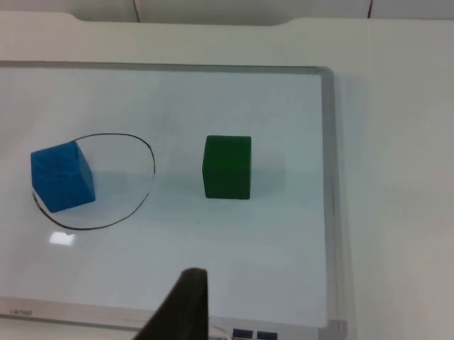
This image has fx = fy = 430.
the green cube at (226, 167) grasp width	0.05 metres
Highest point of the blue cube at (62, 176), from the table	0.06 metres
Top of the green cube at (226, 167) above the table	0.06 metres
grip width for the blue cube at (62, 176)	0.06 metres
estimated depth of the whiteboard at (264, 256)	0.42 metres
